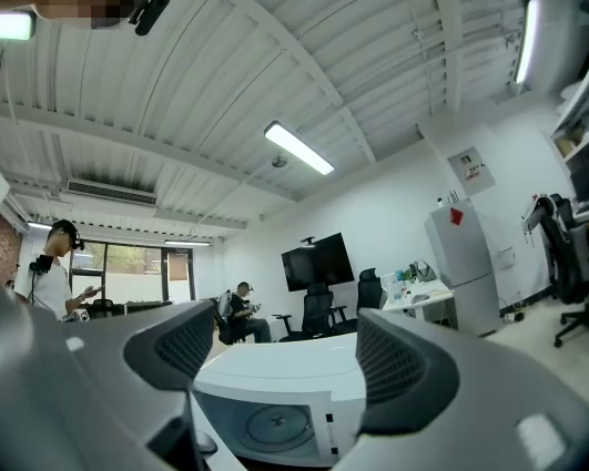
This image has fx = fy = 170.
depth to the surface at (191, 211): 11.5 ft
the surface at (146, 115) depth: 4.3 ft
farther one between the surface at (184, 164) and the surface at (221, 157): the surface at (221, 157)
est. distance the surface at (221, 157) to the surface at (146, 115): 4.1 ft
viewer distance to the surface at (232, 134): 6.6 ft
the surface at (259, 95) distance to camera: 5.1 ft
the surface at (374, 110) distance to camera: 6.4 ft
